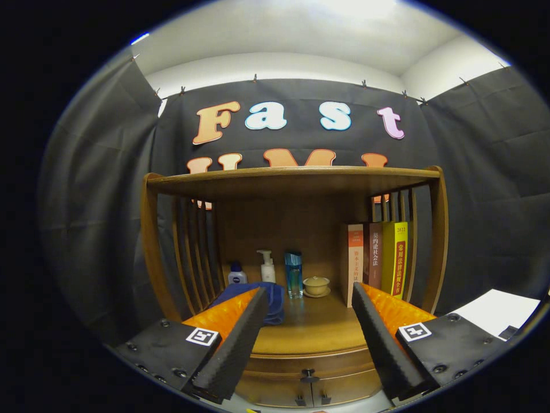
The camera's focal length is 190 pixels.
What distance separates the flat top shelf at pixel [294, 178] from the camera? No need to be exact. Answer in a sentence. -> The flat top shelf at pixel [294, 178] lies at roughly 12 inches from the camera.
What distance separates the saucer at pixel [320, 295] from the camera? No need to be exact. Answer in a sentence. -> The saucer at pixel [320, 295] lies at roughly 20 inches from the camera.
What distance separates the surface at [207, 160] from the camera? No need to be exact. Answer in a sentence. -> The surface at [207, 160] lies at roughly 40 inches from the camera.
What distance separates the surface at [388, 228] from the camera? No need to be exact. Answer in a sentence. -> The surface at [388, 228] lies at roughly 16 inches from the camera.
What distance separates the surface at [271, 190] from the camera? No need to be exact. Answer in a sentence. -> The surface at [271, 190] lies at roughly 17 inches from the camera.
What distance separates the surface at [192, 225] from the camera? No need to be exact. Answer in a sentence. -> The surface at [192, 225] lies at roughly 18 inches from the camera.
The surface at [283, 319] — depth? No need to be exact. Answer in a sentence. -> In this image, the depth of the surface at [283, 319] is roughly 16 inches.
